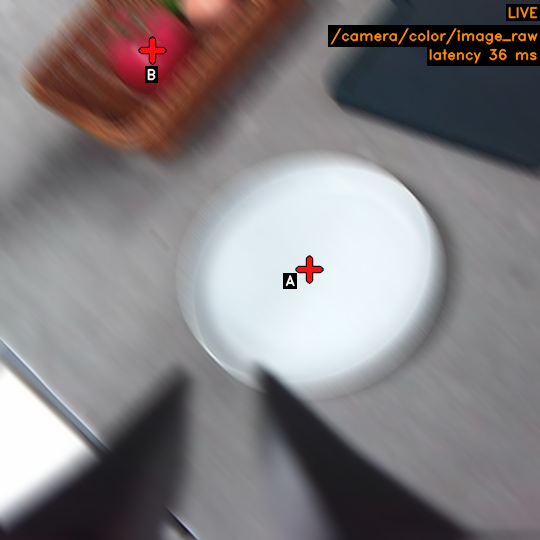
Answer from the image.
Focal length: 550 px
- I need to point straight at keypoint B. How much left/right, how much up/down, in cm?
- left by 6.0 centimeters, up by 6.2 centimeters
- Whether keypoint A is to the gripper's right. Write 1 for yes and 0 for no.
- 1
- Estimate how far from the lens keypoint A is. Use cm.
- 41.3 centimeters
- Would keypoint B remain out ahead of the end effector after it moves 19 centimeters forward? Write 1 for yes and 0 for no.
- 1
